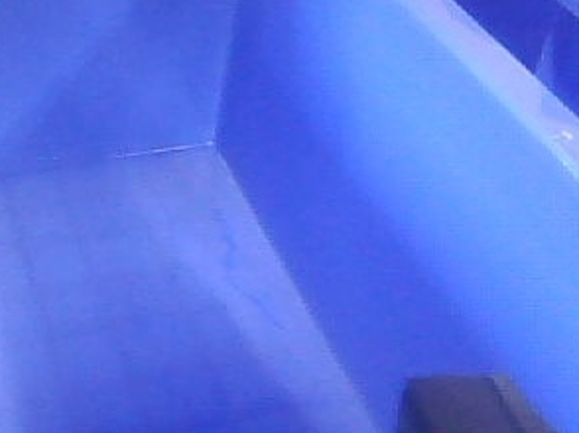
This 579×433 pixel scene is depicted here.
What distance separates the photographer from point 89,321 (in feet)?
1.416

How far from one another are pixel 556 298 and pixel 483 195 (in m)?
0.042

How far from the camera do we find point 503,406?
10.7 cm

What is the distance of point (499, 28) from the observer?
1.405ft

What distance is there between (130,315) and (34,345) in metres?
0.047

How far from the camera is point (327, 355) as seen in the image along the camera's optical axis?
437 millimetres

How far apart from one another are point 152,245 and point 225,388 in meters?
0.093

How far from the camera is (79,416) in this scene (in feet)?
1.290

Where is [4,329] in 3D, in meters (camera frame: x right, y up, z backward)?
(-0.125, -0.051, -0.420)

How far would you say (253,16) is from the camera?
1.547 feet

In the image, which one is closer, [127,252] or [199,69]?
[127,252]

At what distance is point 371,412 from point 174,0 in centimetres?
21.6

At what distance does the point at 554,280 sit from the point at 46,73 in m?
0.274

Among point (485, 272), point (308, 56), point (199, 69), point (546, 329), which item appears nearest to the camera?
point (546, 329)

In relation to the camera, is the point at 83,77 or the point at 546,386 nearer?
the point at 546,386

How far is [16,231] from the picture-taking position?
1.536 ft

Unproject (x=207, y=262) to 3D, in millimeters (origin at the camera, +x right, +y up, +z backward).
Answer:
(-39, -23, -472)

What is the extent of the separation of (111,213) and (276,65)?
0.371 feet

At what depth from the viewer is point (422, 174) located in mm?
357

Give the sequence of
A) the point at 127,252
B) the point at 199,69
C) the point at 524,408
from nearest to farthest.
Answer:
the point at 524,408
the point at 127,252
the point at 199,69

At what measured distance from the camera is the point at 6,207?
48.0 centimetres

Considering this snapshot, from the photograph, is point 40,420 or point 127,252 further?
point 127,252

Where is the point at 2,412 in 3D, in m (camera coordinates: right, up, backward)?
(-0.116, -0.080, -0.387)
